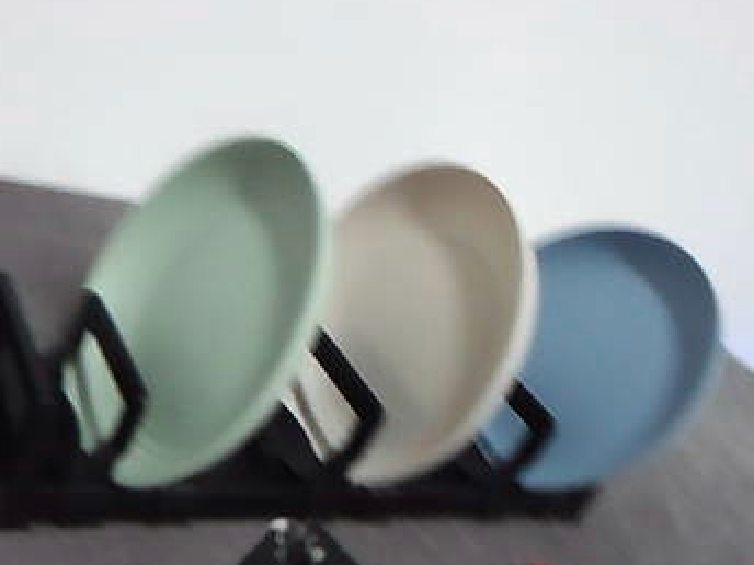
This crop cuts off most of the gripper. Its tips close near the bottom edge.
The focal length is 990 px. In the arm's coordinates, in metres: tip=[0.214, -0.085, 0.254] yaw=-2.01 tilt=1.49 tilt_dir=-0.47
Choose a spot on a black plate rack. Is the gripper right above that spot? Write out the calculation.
Black plate rack: at (29, 430)
Spot straight below the gripper: below the picture
Error right in the picture ~ -0.063 m
Error up in the picture ~ 0.287 m
Picture right, in the arm's axes = (cos(yaw), sin(yaw)) = (cos(-2.01), sin(-2.01)) = (-0.425, -0.905)
Picture up, in the arm's axes = (-sin(yaw), cos(yaw)) = (0.905, -0.425)
Move = error right * picture right + error up * picture up = -0.063 * (-0.425, -0.905) + 0.287 * (0.905, -0.425) = (0.287, -0.065) m
New position = tip + move = (0.214, -0.085) + (0.287, -0.065) = (0.501, -0.150) m
Length of the move = sqrt(0.287**2 + (-0.065)**2) = 0.294 m
Lined up (within 0.02 m)? 0.294 >= 0.02, so no
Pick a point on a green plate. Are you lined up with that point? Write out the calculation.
Green plate: at (204, 312)
Spot straight below the gripper: below the picture
Error right in the picture ~ -0.001 m
Error up in the picture ~ 0.396 m
Picture right, in the arm's axes = (cos(yaw), sin(yaw)) = (cos(-2.01), sin(-2.01)) = (-0.425, -0.905)
Picture up, in the arm's axes = (-sin(yaw), cos(yaw)) = (0.905, -0.425)
Move = error right * picture right + error up * picture up = -0.001 * (-0.425, -0.905) + 0.396 * (0.905, -0.425) = (0.359, -0.167) m
New position = tip + move = (0.214, -0.085) + (0.359, -0.167) = (0.573, -0.252) m
Length of the move = sqrt(0.359**2 + (-0.167)**2) = 0.396 m
Lined up (within 0.02 m)? 0.396 >= 0.02, so no
